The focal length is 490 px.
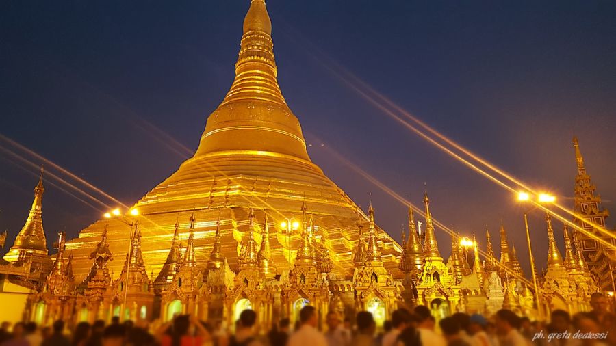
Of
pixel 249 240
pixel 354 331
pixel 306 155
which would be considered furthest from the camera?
pixel 306 155

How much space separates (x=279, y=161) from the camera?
34688mm

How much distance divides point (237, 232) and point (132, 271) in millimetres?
6260

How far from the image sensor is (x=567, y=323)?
24.8 ft

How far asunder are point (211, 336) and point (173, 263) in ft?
59.9

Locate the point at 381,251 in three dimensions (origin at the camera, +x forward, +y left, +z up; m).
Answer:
(27.25, -4.08, -4.34)

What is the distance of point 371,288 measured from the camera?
18531mm

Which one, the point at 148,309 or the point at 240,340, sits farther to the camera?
the point at 148,309

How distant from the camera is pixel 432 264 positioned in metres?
19.2

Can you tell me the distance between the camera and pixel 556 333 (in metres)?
7.66

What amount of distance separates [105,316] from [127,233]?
30.0ft

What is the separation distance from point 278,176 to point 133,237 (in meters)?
12.0

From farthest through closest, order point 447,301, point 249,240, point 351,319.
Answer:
point 249,240, point 447,301, point 351,319

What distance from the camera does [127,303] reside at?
21.2 meters

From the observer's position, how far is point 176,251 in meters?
25.0

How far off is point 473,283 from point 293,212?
12.1 m

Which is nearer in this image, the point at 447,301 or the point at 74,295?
the point at 447,301

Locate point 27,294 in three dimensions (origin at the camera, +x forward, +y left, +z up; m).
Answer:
(24.25, 13.86, -5.99)

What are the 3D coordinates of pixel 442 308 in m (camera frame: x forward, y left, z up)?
(18.34, -5.02, -5.07)

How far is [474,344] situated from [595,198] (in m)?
42.0

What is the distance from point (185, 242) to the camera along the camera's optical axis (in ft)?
88.4

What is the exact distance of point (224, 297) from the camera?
19953 mm

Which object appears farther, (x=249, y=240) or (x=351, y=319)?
(x=249, y=240)
